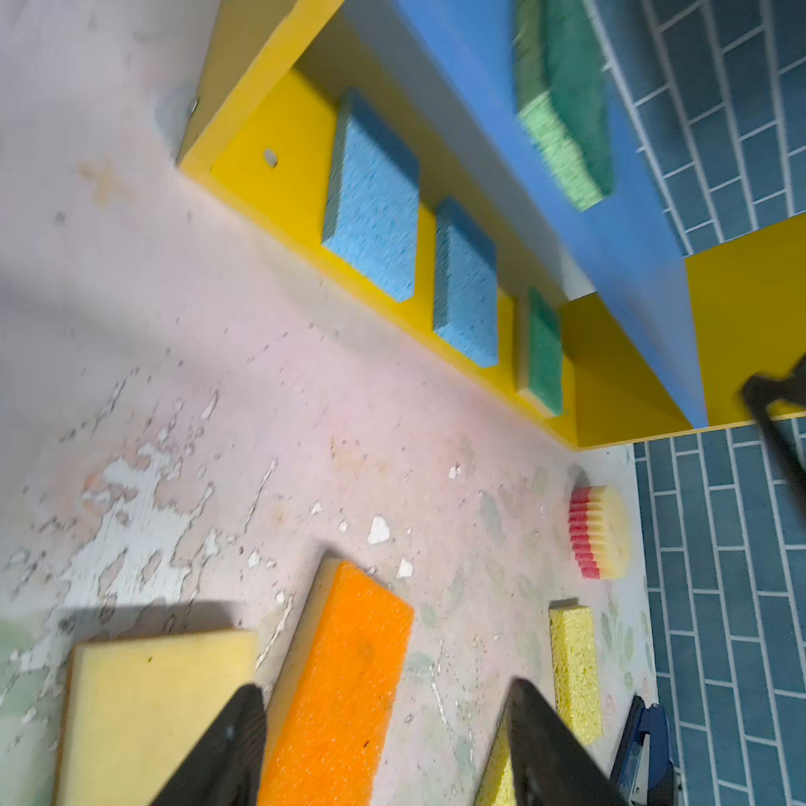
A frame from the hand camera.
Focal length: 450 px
[request] If the small green sponge located at 540,354 swapped spots with whatever lies at the centre of the frame, would the centre item head right or left?
[reply] right
[request] A stop to keep the small green sponge located at 540,354 from being shoved away by the gripper should go on which side of the small green sponge located at 540,354, right or left, in the camera's view?
[reply] right
[request] Imagine a barrier running down the left edge of the frame. Which would be nearer to it sideways, the pale yellow sponge located at 571,619 or the light blue sponge located at 369,222?
[reply] the light blue sponge
[request] If you tore the picture into two strips with a vertical tear separating the orange sponge located at 342,667 from the pale yellow sponge located at 571,619, which strip would the pale yellow sponge located at 571,619 be on, the left or right strip?
[reply] right
[request] Compared with the light blue sponge located at 369,222, does the small green sponge located at 540,354 need the focus ring turned more toward infinity?
[reply] yes
